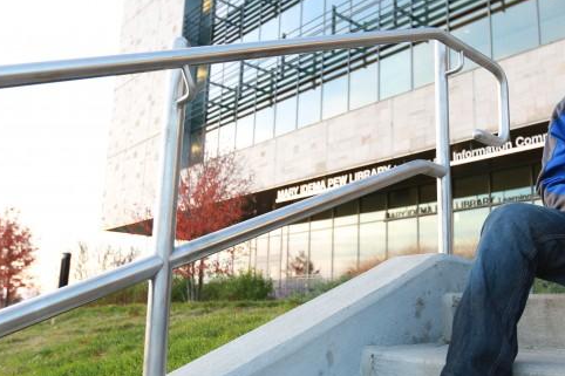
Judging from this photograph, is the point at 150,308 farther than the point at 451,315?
No

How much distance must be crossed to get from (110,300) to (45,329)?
4345 millimetres

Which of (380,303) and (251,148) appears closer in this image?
(380,303)

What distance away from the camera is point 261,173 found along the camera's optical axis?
17.4 meters

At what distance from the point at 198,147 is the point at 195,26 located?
5.52 m

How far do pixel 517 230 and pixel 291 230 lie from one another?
650 inches

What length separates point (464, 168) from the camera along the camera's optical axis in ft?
41.9

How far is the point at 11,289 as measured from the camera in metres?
23.3

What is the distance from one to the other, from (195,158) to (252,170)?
16.2ft

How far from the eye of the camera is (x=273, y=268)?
18265 millimetres

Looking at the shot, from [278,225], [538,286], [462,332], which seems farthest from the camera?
[538,286]

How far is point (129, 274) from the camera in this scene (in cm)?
147

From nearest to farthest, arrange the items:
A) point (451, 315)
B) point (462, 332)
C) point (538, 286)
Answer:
point (462, 332)
point (451, 315)
point (538, 286)

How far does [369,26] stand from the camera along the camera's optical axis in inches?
608

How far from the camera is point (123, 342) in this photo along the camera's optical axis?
15.6 feet

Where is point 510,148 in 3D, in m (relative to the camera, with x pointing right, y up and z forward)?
(4.99, 0.87, 11.22)

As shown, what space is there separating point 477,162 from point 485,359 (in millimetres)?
11684

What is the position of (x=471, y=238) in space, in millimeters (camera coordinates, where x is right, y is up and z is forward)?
(4555, -1213, 12359)

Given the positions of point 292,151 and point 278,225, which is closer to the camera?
point 278,225

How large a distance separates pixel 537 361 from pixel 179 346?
2957 mm

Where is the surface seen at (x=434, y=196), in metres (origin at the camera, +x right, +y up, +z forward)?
(3.91, -0.22, 13.35)

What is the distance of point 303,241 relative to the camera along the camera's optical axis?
1739 cm

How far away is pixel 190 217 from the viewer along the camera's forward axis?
13.4m
